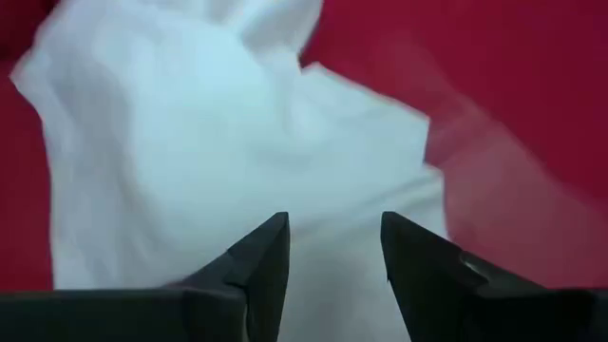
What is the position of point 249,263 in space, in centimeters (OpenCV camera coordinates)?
(-1.3, 2.0, 6.8)

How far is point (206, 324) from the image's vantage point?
0.041m

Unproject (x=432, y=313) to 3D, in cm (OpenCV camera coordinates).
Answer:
(2.9, 3.2, 7.1)

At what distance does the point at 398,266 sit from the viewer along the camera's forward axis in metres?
0.089

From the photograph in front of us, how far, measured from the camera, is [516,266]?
14.6 cm

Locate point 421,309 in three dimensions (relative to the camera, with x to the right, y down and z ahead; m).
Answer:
(0.029, 0.034, 0.077)

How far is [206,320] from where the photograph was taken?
0.041 m

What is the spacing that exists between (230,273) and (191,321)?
2.8 centimetres

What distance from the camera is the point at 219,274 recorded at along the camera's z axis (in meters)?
0.064

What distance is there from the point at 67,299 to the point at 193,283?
0.026 metres

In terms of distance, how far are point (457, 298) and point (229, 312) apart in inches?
1.75

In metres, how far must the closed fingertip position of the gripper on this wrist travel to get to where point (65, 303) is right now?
0.084

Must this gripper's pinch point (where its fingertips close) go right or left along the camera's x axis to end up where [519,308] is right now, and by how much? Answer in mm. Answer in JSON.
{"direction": "right", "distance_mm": 22}

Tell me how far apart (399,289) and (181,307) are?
0.071 meters

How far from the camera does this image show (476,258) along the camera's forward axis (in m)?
0.070

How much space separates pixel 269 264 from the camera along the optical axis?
0.074 metres

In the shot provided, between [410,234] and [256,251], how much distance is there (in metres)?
0.043

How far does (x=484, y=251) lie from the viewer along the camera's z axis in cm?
14.9

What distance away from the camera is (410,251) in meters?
0.081
